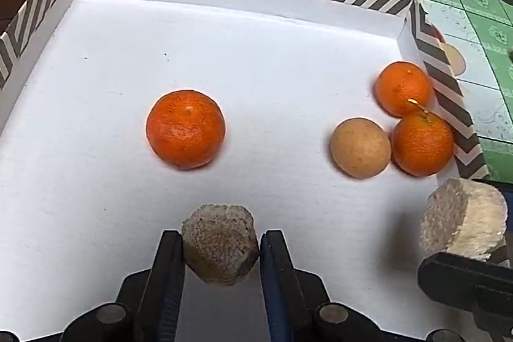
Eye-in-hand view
To reach the orange-brown fruit at column 186, row 125 starting at the tan round fruit at column 360, row 144, which would be the wrong way to move in the image, left or right?
right
Does a rightward nudge carry the tan round fruit at column 360, row 144 toward the centre or away from the centre of the image?
away from the centre
